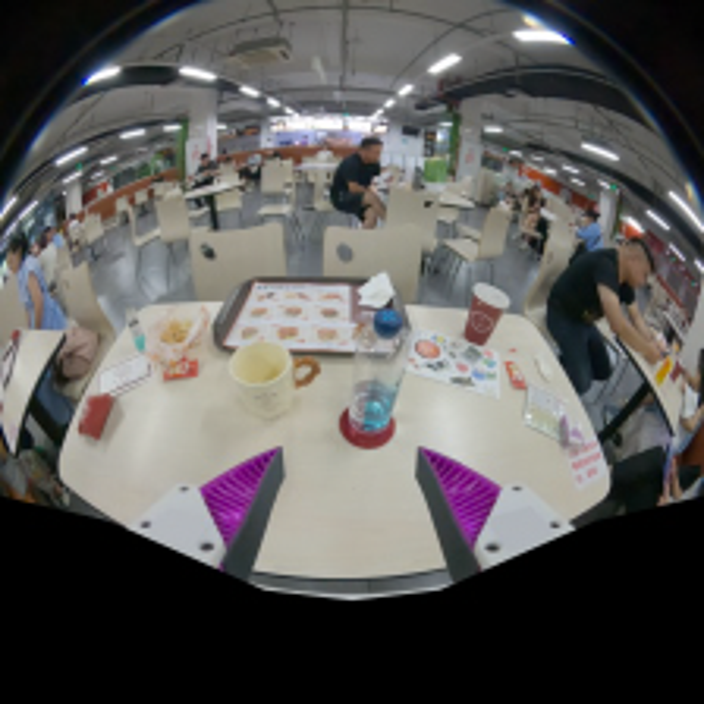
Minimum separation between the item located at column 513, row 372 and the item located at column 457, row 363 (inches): 0.9
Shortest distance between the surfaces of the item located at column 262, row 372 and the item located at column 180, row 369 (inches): 5.0
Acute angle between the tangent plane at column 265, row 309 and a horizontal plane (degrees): 4
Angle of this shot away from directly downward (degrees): 46
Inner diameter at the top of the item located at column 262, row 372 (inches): 3.4
